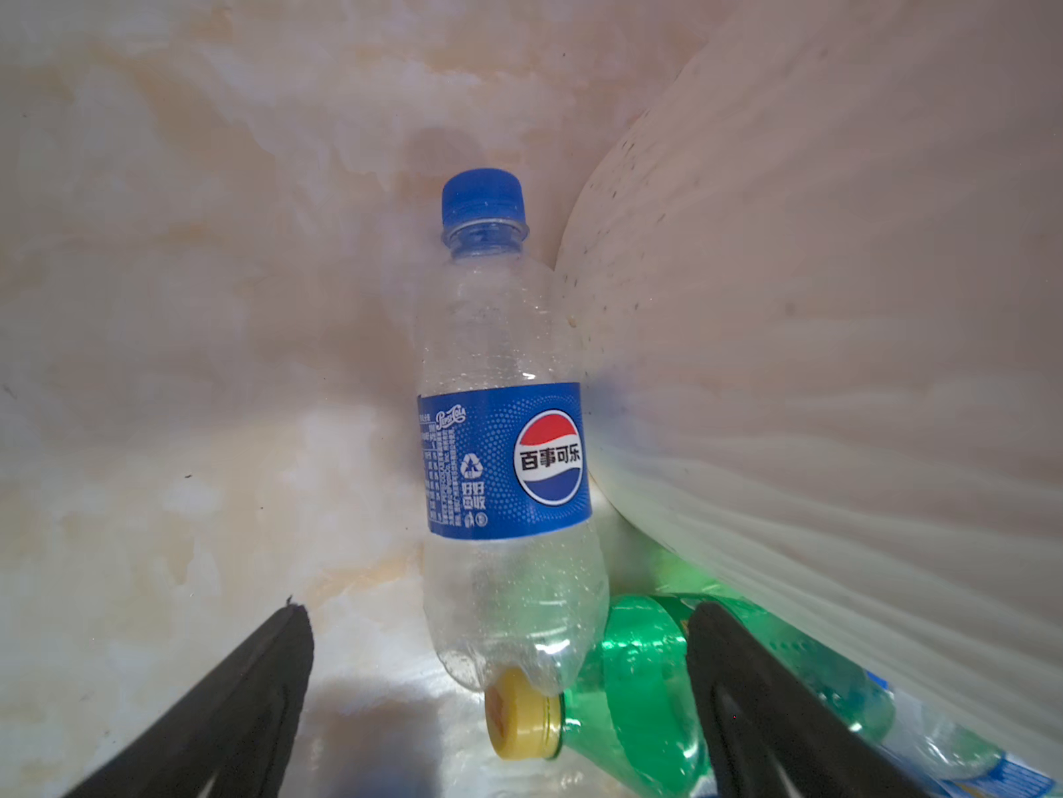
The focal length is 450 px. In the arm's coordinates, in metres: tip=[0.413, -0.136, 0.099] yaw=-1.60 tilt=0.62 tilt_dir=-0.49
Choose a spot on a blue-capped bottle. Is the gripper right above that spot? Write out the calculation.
Blue-capped bottle: pixel (516, 574)
Spot straight below the gripper: (422, 534)
Gap right in the image ≈ 0.021 m
Gap up in the image ≈ -0.001 m
Image right, in the arm's axes = (cos(yaw), sin(yaw)) = (cos(-1.60), sin(-1.60)) = (-0.029, -1.000)
Image up, in the arm's axes = (-sin(yaw), cos(yaw)) = (1.000, -0.029)
Move = gap right × image right + gap up × image up = 0.021 × (-0.029, -1.000) + (-0.001) × (1.000, -0.029) = (-0.002, -0.021) m
New position = tip + move = (0.413, -0.136) + (-0.002, -0.021) = (0.411, -0.157) m
Distance to move = √((-0.002)² + (-0.021)²) = 0.021 m
Lined up (within 0.02 m)? 0.021 ≥ 0.02, so no
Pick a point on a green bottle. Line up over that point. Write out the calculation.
Green bottle: pixel (627, 719)
Spot straight below the gripper: (422, 534)
Gap right in the image ≈ 0.063 m
Gap up in the image ≈ -0.052 m
Image right, in the arm's axes = (cos(yaw), sin(yaw)) = (cos(-1.60), sin(-1.60)) = (-0.029, -1.000)
Image up, in the arm's axes = (-sin(yaw), cos(yaw)) = (1.000, -0.029)
Move = gap right × image right + gap up × image up = 0.063 × (-0.029, -1.000) + (-0.052) × (1.000, -0.029) = (-0.054, -0.061) m
New position = tip + move = (0.413, -0.136) + (-0.054, -0.061) = (0.359, -0.197) m
Distance to move = √((-0.054)² + (-0.061)²) = 0.081 m
Lined up before moving (within 0.02 m)? 0.081 ≥ 0.02, so no
